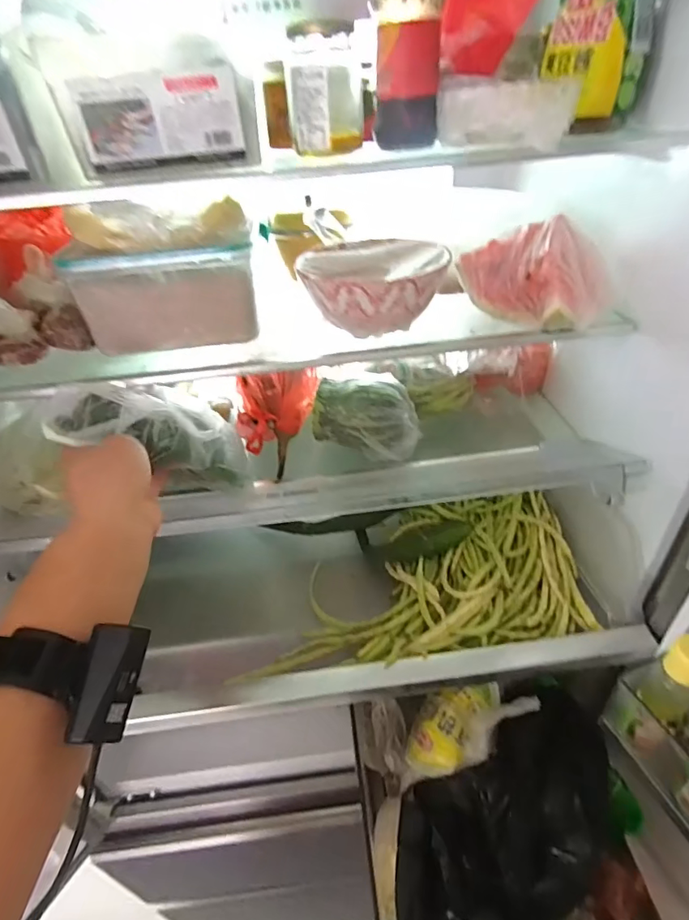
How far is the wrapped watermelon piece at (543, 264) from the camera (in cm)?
50.3
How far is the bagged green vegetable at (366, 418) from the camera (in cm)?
62.9
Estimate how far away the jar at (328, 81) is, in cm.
45.6
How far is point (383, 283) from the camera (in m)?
0.504
